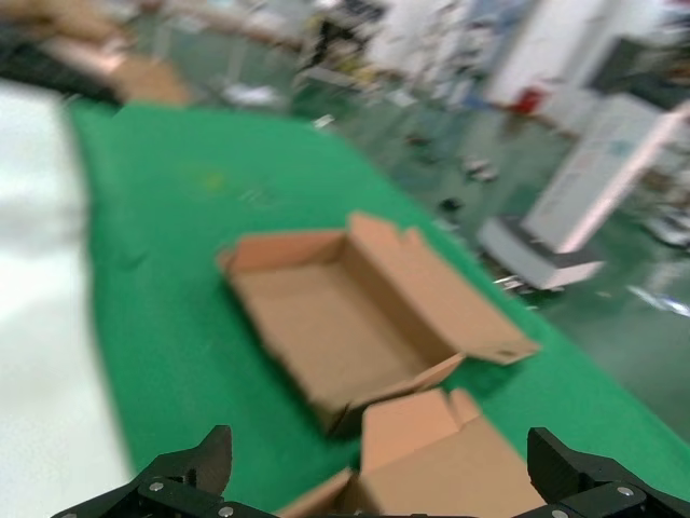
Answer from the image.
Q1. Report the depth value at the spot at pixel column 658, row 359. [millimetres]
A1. 2431mm

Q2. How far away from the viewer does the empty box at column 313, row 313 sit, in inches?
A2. 21.2in

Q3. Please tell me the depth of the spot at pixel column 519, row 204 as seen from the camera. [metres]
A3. 3.825m

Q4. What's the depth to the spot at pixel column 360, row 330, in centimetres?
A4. 54.6cm

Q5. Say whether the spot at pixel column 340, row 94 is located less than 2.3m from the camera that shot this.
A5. no

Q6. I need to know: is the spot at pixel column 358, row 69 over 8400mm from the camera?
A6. no

